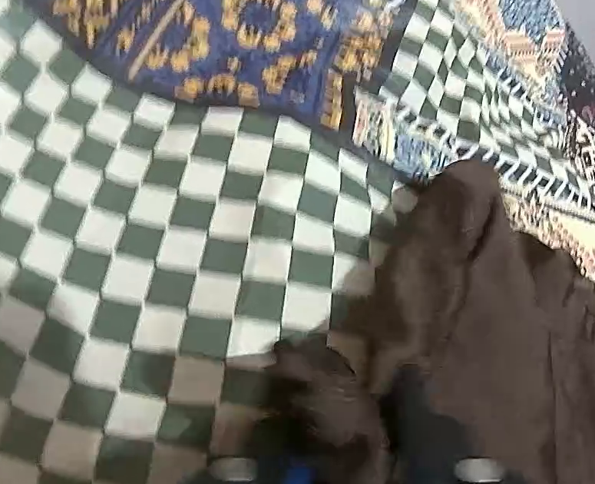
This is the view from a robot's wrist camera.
the brown shirt at (518, 336) z distance from camera:
0.150 m.
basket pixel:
Not in this picture.
